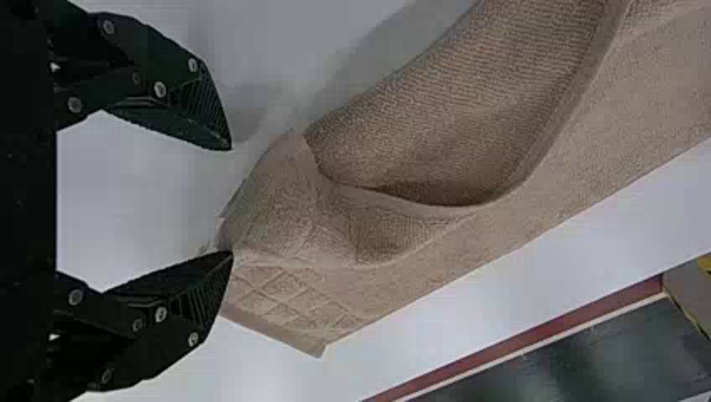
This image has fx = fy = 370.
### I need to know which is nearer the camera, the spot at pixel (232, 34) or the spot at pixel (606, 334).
spot at pixel (232, 34)

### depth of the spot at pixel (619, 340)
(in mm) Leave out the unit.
2764

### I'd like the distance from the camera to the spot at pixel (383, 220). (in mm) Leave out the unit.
234

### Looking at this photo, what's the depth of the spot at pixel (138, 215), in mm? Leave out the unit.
226

